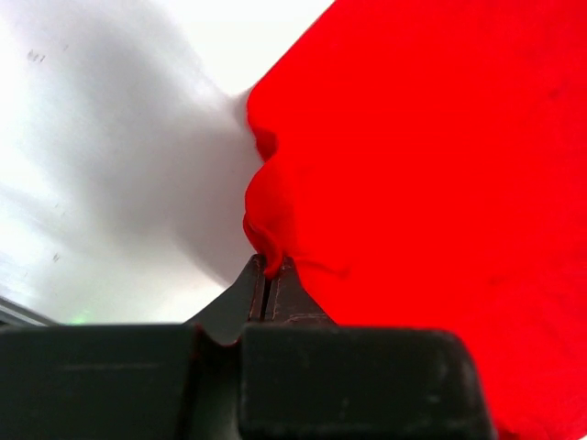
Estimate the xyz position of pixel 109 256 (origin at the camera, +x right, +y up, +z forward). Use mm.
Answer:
(-99, -18, 200)

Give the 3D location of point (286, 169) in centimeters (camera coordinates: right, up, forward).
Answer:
(0.0, 2.8, 18.4)

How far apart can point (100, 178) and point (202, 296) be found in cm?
9.4

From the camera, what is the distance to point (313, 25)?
0.495 feet

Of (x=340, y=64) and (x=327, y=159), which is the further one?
(x=327, y=159)

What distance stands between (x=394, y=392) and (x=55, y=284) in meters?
0.23

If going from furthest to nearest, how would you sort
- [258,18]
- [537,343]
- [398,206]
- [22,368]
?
[537,343] > [398,206] > [258,18] > [22,368]

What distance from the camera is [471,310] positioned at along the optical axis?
267 millimetres

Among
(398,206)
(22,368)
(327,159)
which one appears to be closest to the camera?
(22,368)

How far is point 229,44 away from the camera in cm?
15.0

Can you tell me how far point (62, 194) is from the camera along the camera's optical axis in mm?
177

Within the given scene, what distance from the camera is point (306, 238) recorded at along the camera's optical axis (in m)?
0.21

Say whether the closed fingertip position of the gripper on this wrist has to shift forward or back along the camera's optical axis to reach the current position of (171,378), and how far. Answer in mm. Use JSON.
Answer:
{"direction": "back", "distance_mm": 114}

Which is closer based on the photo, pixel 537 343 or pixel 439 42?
pixel 439 42

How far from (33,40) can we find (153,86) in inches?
1.81

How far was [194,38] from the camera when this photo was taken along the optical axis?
14.7cm

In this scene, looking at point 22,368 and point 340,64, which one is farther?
point 340,64

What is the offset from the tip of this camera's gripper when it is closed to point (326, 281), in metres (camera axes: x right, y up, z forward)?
(0.031, -0.020, 0.077)

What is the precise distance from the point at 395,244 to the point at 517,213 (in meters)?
0.08

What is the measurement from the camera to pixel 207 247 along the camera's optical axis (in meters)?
0.21

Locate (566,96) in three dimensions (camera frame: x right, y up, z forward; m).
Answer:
(0.147, 0.067, 0.188)

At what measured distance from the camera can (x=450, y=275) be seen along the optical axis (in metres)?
0.24

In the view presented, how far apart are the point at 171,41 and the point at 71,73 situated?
44mm

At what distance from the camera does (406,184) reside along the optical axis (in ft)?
0.67

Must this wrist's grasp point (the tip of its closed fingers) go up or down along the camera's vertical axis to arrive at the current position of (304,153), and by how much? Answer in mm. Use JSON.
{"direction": "up", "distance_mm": 52}

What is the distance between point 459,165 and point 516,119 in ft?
0.12

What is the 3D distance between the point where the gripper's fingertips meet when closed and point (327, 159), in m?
0.07
